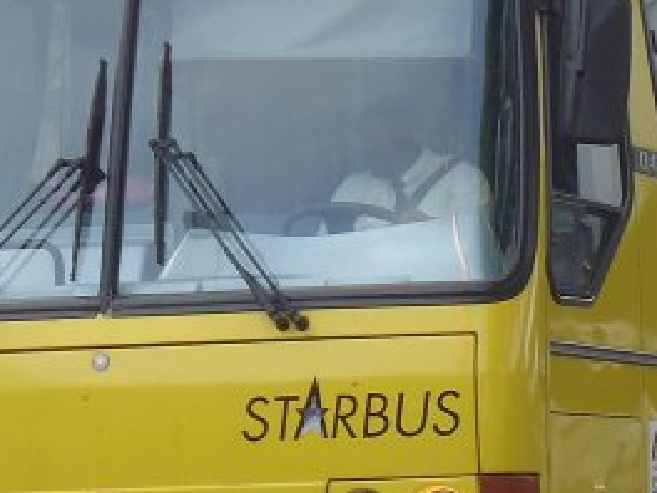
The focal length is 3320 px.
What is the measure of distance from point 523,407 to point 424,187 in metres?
0.72

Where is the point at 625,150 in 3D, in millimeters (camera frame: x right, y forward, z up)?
(958, 10683, 309)

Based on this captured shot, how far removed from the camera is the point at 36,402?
9.98 m

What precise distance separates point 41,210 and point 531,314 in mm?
1539

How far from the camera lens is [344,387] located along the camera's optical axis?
967cm

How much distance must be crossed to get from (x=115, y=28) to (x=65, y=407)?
1178mm

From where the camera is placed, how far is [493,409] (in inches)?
378

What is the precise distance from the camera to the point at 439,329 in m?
9.66

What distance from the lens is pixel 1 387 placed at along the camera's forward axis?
10013mm

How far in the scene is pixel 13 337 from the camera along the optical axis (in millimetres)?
10022

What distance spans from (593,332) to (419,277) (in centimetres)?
79

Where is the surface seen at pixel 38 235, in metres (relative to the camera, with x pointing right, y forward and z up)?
(-0.88, 10.10, 0.03)

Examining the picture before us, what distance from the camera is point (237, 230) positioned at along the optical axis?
389 inches

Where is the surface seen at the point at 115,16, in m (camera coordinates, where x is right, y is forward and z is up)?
(-0.65, 10.22, 0.70)

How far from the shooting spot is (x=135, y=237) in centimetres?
999

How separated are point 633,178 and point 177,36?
1.61m

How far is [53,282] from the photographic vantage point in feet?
33.0

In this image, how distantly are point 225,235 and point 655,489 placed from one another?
181 cm
